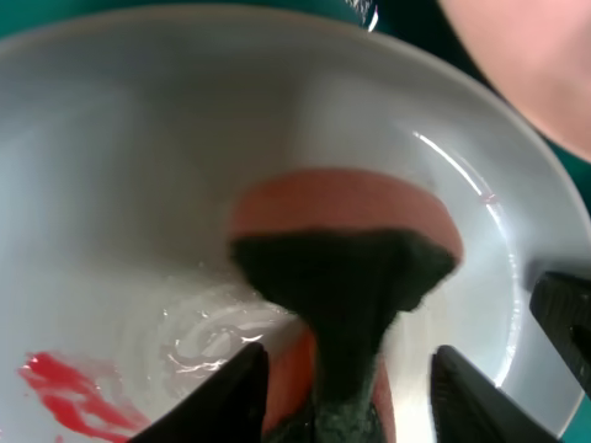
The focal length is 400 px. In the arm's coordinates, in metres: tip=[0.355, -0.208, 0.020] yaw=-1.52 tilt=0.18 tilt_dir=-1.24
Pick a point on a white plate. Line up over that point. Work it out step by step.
White plate: at (133, 110)
Spot straight below the gripper: (339, 335)
Gap right in the image ≈ -0.043 m
Gap up in the image ≈ 0.057 m
Image right, in the arm's axes = (cos(yaw), sin(yaw)) = (cos(-1.52), sin(-1.52)) = (0.051, -0.999)
Image up, in the arm's axes = (-sin(yaw), cos(yaw)) = (0.999, 0.051)
Move = gap right × image right + gap up × image up = -0.043 × (0.051, -0.999) + 0.057 × (0.999, 0.051) = (0.055, 0.046) m
New position = tip + move = (0.355, -0.208) + (0.055, 0.046) = (0.410, -0.162) m
Length of the move = √(0.055² + 0.046²) = 0.072 m
Lined up before moving (within 0.02 m)? 0.072 ≥ 0.02, so no
